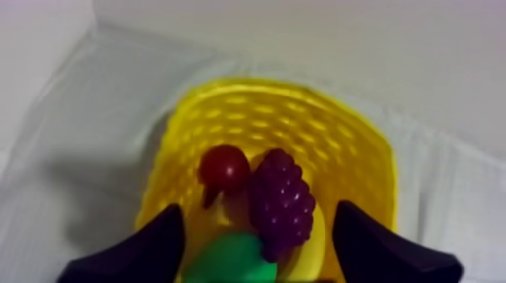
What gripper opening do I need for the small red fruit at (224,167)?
Roughly 5.3cm

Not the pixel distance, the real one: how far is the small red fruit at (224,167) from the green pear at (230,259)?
Roughly 9.2cm

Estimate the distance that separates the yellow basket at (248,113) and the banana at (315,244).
Roughly 14.8cm

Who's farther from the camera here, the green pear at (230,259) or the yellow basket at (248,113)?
The yellow basket

